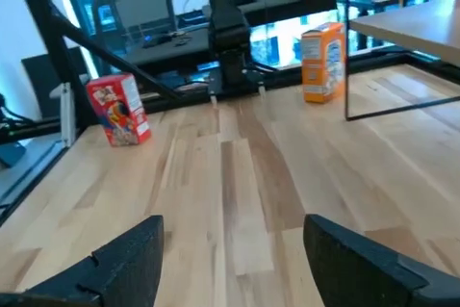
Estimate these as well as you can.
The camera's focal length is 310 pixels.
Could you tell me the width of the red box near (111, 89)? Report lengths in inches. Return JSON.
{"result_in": 3}
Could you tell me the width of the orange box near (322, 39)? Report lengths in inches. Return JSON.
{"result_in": 3}
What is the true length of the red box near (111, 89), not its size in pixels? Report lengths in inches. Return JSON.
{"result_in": 5}
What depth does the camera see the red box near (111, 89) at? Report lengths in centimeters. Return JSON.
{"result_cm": 54}
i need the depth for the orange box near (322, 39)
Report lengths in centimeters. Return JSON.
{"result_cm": 52}
